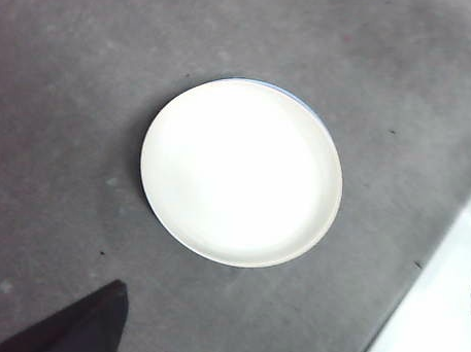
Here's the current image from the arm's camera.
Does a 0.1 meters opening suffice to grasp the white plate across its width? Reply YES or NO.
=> NO
